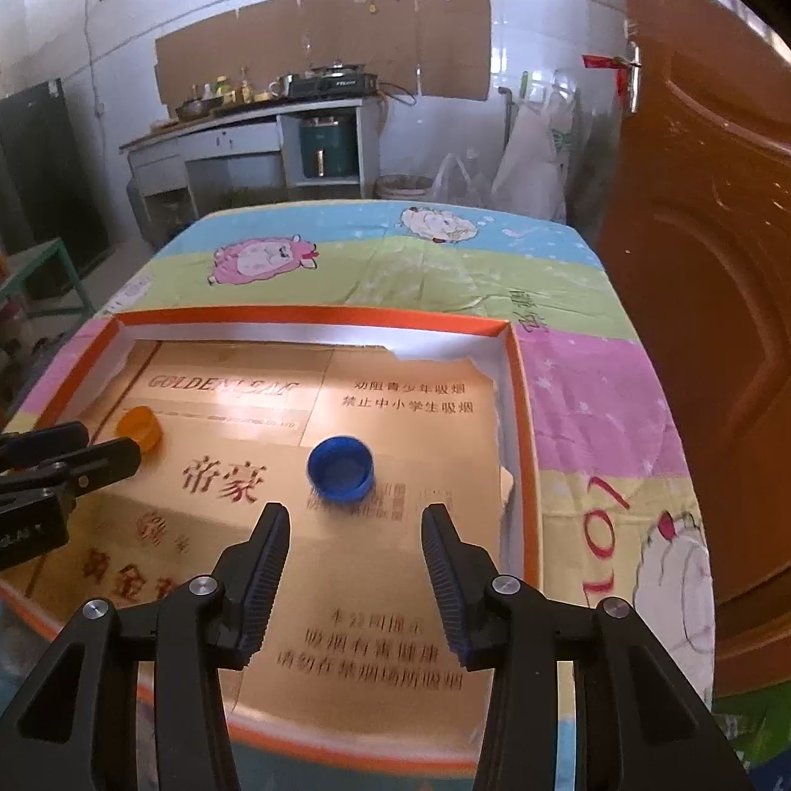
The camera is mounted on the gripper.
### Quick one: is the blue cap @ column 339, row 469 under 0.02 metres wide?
No

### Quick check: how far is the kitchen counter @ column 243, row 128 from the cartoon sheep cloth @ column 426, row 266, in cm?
142 centimetres

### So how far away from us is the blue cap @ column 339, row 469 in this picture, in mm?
176 millimetres

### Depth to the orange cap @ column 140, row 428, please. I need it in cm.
20 centimetres

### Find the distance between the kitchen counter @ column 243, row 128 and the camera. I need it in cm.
115 centimetres

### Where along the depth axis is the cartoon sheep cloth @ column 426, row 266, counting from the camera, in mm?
322 millimetres

